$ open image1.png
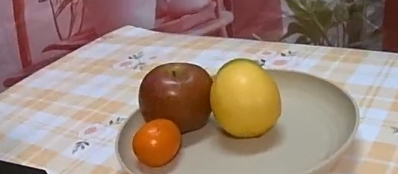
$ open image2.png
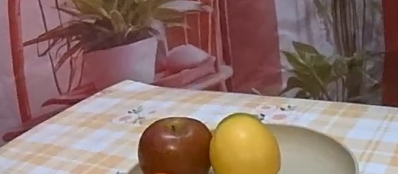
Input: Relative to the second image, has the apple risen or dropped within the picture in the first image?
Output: risen
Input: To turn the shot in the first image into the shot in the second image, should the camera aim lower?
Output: no
